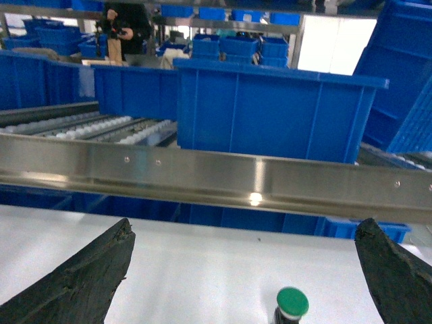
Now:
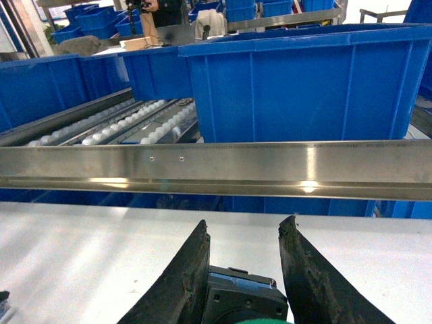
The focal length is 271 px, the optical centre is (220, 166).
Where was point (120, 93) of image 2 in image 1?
[85, 104]
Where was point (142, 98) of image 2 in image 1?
[108, 113]
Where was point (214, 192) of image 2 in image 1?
[185, 199]
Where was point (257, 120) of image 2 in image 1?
[234, 135]
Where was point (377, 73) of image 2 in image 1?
[337, 108]
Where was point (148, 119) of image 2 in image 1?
[114, 132]
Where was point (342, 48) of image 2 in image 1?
[312, 84]
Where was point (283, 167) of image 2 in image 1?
[254, 180]
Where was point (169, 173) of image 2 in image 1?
[142, 176]
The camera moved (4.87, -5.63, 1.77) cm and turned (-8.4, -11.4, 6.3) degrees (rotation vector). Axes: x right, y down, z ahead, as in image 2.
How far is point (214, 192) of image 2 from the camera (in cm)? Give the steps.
Same point in image 1: (185, 199)
Lens distortion: small
Corrected for the turn = (185, 199) rotated by (8.4, 11.4, -6.3) degrees = (241, 160)
Parallax in y = 160 - 192 = -32 px
Pixels from centre = 160 - 166 = -6 px
Depth = (focal length * move down - pixels from centre * move ahead) / parallax = (271 * (-5.63) - (-6) * 1.77) / (-32) = (-1525.73 - (-10.62)) / (-32) = -1515.11 / (-32) = 47.3 cm
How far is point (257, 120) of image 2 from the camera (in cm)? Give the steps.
Same point in image 1: (234, 135)
Lens distortion: small
Corrected for the turn = (234, 135) rotated by (8.4, 11.4, -6.3) degrees = (285, 88)
Parallax in y = 88 - 120 = -32 px
Pixels from centre = 88 - 166 = -78 px
Depth = (focal length * move down - pixels from centre * move ahead) / parallax = (271 * (-5.63) - (-78) * 1.77) / (-32) = (-1525.73 - (-138.06)) / (-32) = -1387.67 / (-32) = 43.4 cm
